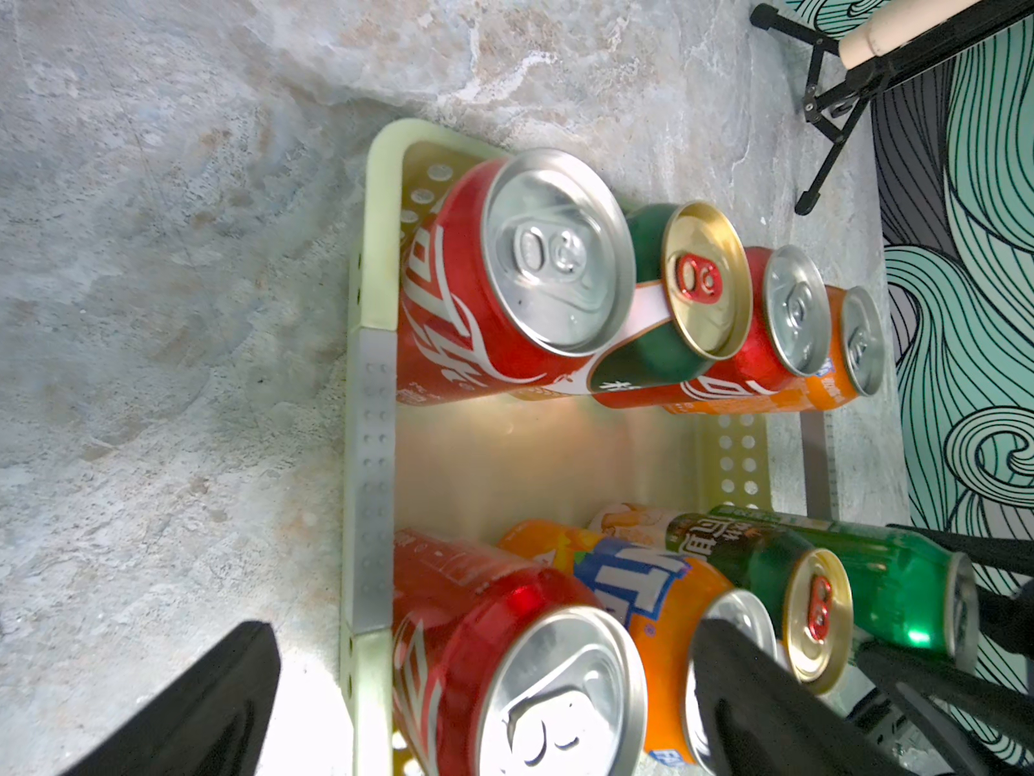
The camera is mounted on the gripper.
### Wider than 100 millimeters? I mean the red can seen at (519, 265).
No.

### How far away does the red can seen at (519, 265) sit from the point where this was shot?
112 millimeters.

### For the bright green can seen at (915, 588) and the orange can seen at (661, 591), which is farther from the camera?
The bright green can.

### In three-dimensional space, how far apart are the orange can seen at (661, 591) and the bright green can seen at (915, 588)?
139 millimeters.

